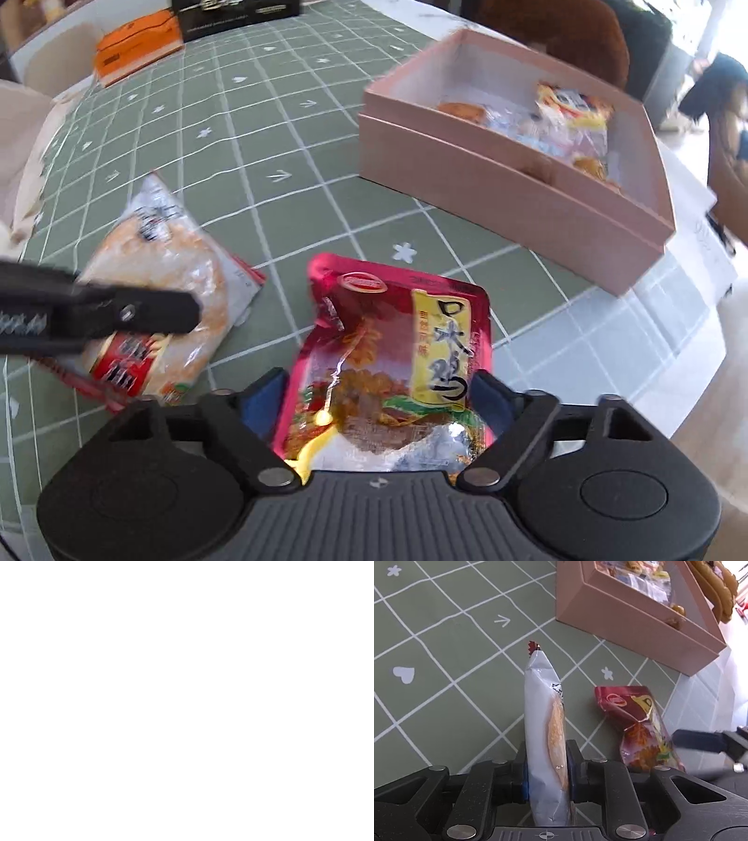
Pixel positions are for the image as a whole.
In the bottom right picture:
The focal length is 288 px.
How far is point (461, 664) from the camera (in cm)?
20.2
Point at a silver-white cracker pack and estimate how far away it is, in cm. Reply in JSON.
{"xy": [544, 733], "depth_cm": 11.1}
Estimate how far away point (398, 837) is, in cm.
5.3
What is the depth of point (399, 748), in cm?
15.2
